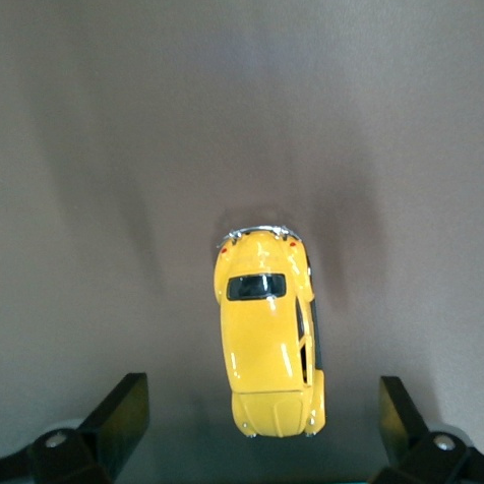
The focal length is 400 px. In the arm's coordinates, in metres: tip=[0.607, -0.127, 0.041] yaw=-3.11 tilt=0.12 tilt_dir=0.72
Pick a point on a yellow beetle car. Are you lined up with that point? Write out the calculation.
Yellow beetle car: pixel (262, 273)
Where the gripper would land: (267, 384)
Error right in the image ≈ -0.002 m
Error up in the image ≈ 0.046 m
Image right, in the arm's axes = (cos(yaw), sin(yaw)) = (cos(-3.11), sin(-3.11)) = (-1.000, -0.032)
Image up, in the arm's axes = (-sin(yaw), cos(yaw)) = (0.032, -1.000)
Move = error right * image right + error up * image up = -0.002 * (-1.000, -0.032) + 0.046 * (0.032, -1.000) = (0.003, -0.046) m
New position = tip + move = (0.607, -0.127) + (0.003, -0.046) = (0.610, -0.173) m
Distance to move = sqrt(0.003^2 + (-0.046)^2) = 0.046 m
Lined up (within 0.02 m)? 0.046 >= 0.02, so no
